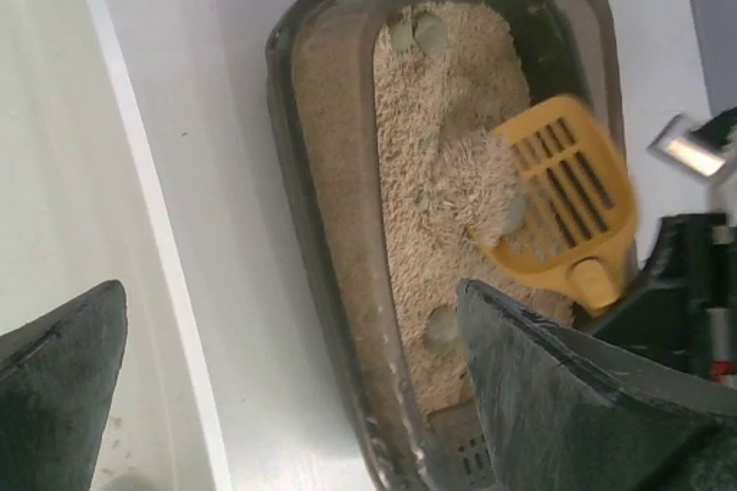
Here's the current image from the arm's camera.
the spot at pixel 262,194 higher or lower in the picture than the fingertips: higher
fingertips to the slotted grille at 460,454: 26 cm
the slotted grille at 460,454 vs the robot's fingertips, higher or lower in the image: lower
